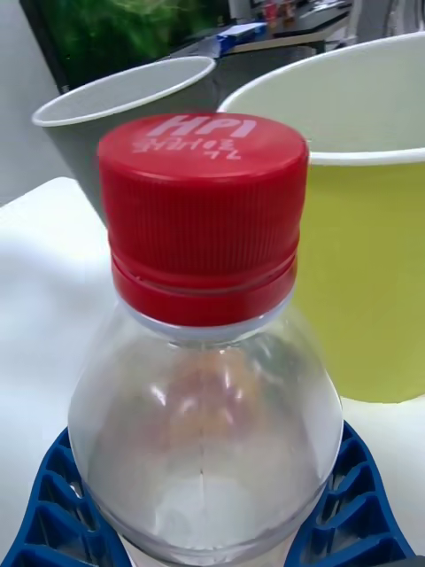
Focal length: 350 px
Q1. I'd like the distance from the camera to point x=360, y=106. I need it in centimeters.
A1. about 29.1 cm

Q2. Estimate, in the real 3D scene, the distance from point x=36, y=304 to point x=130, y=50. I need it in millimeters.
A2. about 1518 mm

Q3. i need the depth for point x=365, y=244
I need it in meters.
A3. about 0.178 m

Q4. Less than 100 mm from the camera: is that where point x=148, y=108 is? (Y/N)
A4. N

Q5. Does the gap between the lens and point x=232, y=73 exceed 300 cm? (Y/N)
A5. N

